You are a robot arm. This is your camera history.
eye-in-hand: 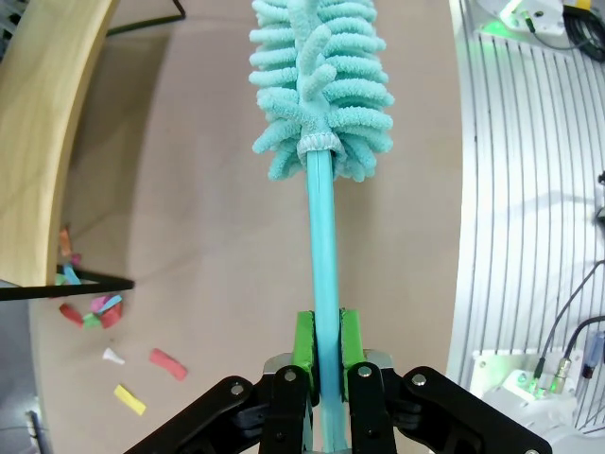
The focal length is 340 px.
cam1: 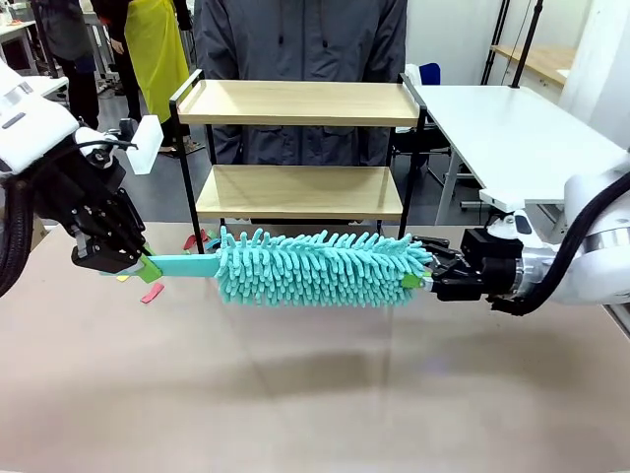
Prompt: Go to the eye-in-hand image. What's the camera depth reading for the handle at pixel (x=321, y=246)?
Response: 127 mm

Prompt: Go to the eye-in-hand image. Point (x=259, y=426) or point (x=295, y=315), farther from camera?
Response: point (x=295, y=315)

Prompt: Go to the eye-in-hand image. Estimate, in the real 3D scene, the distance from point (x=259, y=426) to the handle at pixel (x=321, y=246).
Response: 67 mm

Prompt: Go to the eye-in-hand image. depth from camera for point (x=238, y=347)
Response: 383 mm

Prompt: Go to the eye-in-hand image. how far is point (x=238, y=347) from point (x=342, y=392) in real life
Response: 283 mm

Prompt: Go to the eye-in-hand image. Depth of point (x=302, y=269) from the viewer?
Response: 384 mm

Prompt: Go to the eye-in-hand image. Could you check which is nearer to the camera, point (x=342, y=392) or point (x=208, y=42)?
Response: point (x=342, y=392)

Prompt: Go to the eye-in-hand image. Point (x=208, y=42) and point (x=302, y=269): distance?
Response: 340 mm

